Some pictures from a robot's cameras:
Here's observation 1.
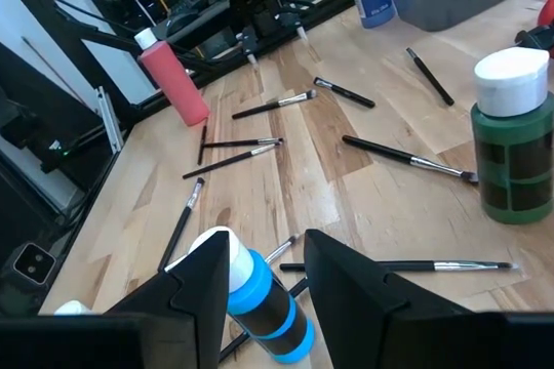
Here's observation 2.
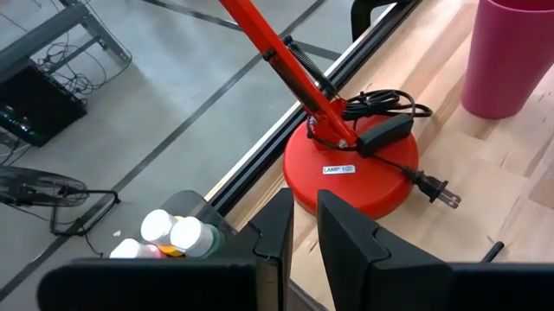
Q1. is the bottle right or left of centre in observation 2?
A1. left

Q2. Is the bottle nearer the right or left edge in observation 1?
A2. left

